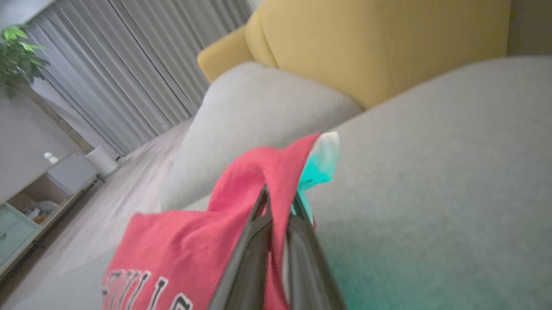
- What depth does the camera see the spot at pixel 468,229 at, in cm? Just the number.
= 13.3
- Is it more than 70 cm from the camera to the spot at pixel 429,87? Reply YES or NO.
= NO
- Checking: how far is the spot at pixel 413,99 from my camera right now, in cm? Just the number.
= 29.8
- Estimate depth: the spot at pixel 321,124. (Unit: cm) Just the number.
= 47.7
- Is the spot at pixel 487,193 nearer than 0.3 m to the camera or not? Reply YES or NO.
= YES
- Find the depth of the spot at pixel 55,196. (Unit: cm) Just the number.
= 208.5
